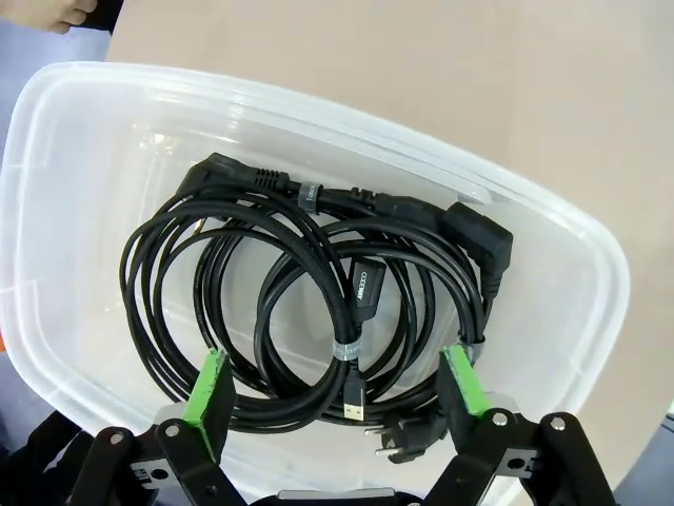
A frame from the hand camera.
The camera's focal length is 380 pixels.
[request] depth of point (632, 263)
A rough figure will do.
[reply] about 24 centimeters
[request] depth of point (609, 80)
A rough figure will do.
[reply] about 21 centimeters
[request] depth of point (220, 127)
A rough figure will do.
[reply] about 25 centimeters
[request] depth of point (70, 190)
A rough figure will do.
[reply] about 21 centimeters
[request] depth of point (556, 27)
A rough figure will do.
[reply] about 21 centimeters
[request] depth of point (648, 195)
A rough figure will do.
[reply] about 22 centimeters
